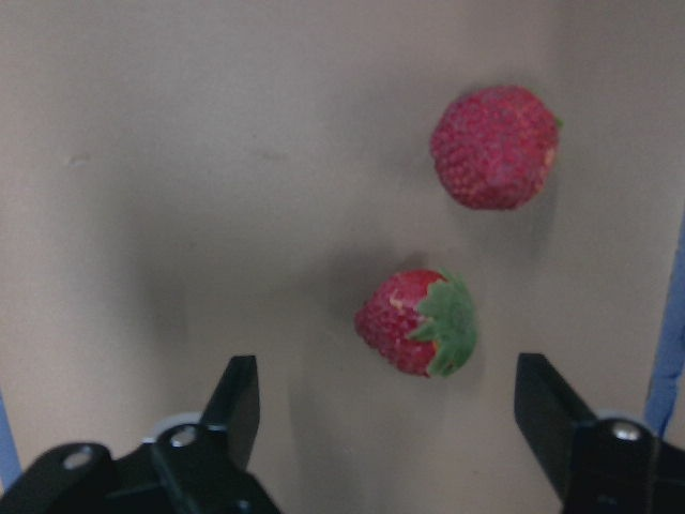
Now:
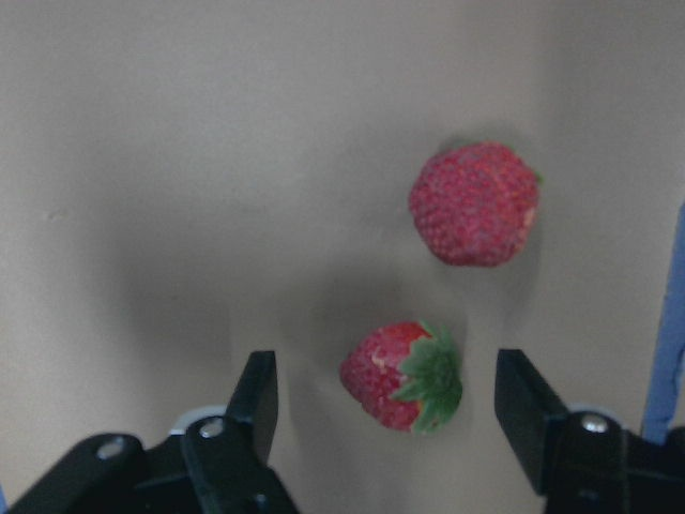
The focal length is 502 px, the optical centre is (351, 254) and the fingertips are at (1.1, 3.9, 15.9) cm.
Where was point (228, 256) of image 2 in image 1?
[248, 203]
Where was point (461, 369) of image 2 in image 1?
[475, 320]
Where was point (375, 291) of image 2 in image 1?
[392, 240]
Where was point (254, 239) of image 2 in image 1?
[274, 186]
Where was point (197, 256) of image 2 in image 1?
[217, 203]
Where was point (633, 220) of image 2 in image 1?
[647, 171]
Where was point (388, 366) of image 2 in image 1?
[405, 307]
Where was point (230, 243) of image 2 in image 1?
[250, 190]
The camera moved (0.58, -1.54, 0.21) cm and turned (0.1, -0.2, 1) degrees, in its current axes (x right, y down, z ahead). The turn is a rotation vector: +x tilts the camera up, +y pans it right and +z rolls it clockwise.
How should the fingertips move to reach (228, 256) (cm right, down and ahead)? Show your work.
Match in image 1: (248, 203)
Lens distortion: small
Corrected for the turn = (248, 203) rotated by (-0.1, 0.2, -1) degrees = (249, 206)
Disparity in y = 206 - 256 = -50 px
Pixels from centre = 206 - 254 = -48 px
Depth = (focal length * move down - pixels from centre * move ahead) / disparity = (502 * (-1.54) - (-48) * 0.21) / (-50) = (-773.08 - (-10.08)) / (-50) = -763 / (-50) = 15.3 cm
Right of the camera = (x - centre x) * depth / focal length = (228 - 351) * 15.3 / 502 = -3.7 cm
Down from the camera = (y - centre y) * depth / focal length = (256 - 254) * 15.3 / 502 = 0.1 cm
From the fingertips = (right, down, depth) - fingertips = (-3.7, 0.1, 15.3) - (1.1, 3.9, 15.9) = (-4.8, -3.8, -0.6) cm
Would the fingertips close on that exact spot? no
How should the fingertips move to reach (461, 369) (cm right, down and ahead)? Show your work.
Match in image 1: (475, 320)
Lens distortion: small
Corrected for the turn = (475, 320) rotated by (-0.1, 0.2, -1) degrees = (478, 319)
Disparity in y = 319 - 369 = -50 px
Pixels from centre = 319 - 254 = 65 px
Depth = (focal length * move down - pixels from centre * move ahead) / disparity = (502 * (-1.54) - 65 * 0.21) / (-50) = (-773.08 - 13.65) / (-50) = -786.73 / (-50) = 15.7 cm
Right of the camera = (x - centre x) * depth / focal length = (461 - 351) * 15.7 / 502 = 3.4 cm
Down from the camera = (y - centre y) * depth / focal length = (369 - 254) * 15.7 / 502 = 3.6 cm
From the fingertips = (right, down, depth) - fingertips = (3.4, 3.6, 15.7) - (1.1, 3.9, 15.9) = (2.3, -0.3, -0.2) cm
Would the fingertips close on that exact spot? maybe
